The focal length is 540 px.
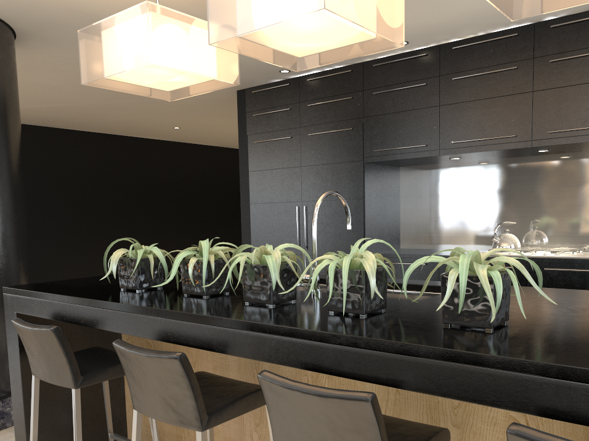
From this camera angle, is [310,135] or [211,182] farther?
[211,182]

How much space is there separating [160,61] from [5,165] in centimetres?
191

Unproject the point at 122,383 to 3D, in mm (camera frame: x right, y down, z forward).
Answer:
(-992, 941, 3061)

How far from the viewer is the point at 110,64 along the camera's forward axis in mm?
2549

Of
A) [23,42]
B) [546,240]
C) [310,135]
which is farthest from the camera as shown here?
[310,135]

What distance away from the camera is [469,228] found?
5.08 m

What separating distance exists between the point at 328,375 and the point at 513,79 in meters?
3.00

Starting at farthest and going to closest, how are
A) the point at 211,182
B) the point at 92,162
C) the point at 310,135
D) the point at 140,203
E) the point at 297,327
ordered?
the point at 211,182, the point at 140,203, the point at 92,162, the point at 310,135, the point at 297,327

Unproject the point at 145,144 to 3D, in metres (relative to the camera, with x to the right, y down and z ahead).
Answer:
(-2.47, -1.25, 9.19)

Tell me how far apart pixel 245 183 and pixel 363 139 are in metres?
1.51

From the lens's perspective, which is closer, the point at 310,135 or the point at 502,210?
the point at 502,210

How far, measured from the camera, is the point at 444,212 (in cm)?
523

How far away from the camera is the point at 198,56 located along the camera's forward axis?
2.58 m

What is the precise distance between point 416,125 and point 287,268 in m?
3.05

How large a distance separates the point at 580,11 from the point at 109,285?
3580mm

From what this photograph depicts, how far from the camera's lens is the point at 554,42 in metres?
4.00

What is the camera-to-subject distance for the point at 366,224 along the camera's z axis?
5.02 m

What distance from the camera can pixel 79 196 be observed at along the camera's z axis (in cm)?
821

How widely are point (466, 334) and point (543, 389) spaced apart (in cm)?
29

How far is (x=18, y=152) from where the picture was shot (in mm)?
3905

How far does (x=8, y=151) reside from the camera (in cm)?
375

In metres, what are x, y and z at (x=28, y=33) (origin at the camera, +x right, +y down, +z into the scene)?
(-1.91, -1.34, 4.05)

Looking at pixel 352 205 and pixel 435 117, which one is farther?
pixel 352 205
